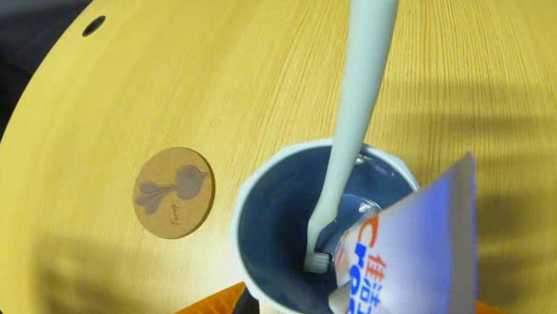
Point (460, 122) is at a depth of 0.193 m.
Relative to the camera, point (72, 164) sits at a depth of 0.295 m.
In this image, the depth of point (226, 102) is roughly 0.259 m.
